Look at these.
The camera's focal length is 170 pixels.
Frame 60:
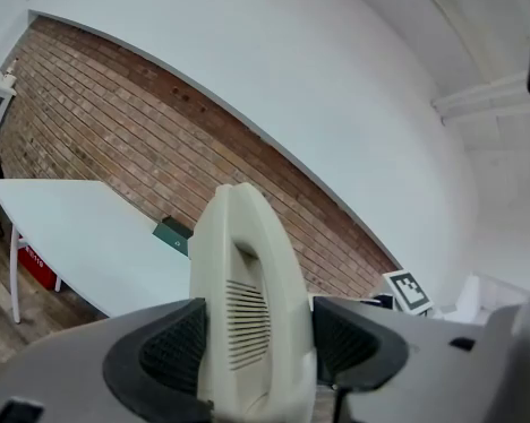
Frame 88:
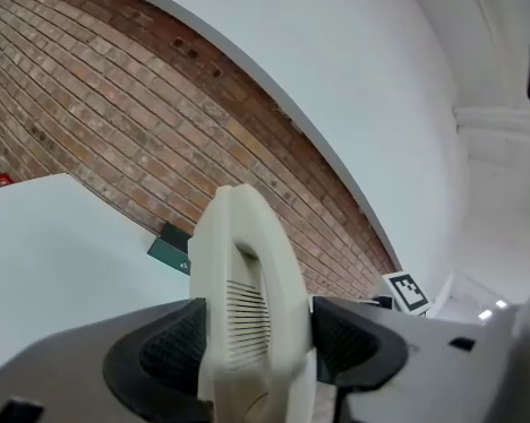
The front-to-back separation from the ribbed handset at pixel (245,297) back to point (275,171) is 60.9 cm.
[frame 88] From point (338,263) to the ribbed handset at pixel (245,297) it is 108.2 cm.
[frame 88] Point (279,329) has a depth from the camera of 7.1 cm.
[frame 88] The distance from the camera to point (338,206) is 87.5 cm.
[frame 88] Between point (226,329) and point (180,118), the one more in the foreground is point (226,329).
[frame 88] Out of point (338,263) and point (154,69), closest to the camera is point (154,69).
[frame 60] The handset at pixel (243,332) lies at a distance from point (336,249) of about 113.7 cm.
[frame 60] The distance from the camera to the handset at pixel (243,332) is 8.2 cm.
